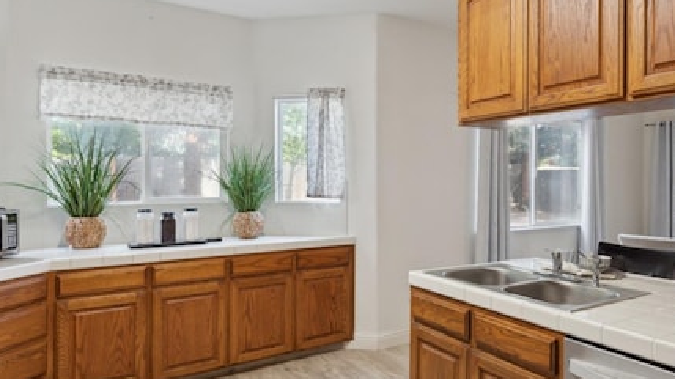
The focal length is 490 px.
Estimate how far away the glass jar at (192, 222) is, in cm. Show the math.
Edge pixels: (190, 207), (191, 241)
Physical span ≈ 24.8 cm
Apparent span = √((191 − 190)² + (241 − 207)²) = 34 px
Depth = focal length × physical span ÷ apparent span = 490 × 24.8 ÷ 34 = 357.4 cm
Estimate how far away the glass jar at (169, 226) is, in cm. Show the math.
Edge pixels: (168, 211), (168, 245)
Physical span ≈ 23.6 cm
Apparent span = 245 − 211 = 34 px
Depth = focal length × physical span ÷ apparent span = 490 × 23.6 ÷ 34 = 340.1 cm
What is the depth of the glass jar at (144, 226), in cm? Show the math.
Edge pixels: (145, 208), (145, 245)
Physical span ≈ 25.8 cm
Apparent span = 245 − 208 = 37 px
Depth = focal length × physical span ÷ apparent span = 490 × 25.8 ÷ 37 = 341.7 cm
